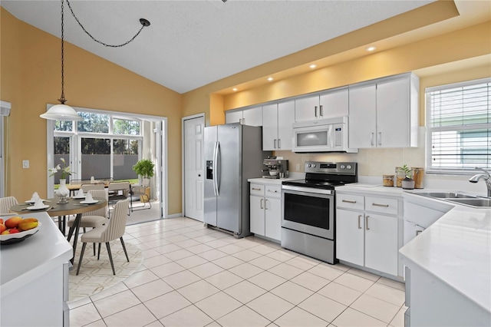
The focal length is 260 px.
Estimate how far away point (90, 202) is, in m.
3.209
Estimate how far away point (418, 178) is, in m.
2.949
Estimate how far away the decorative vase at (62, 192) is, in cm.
334.4
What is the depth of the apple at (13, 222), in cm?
128.7
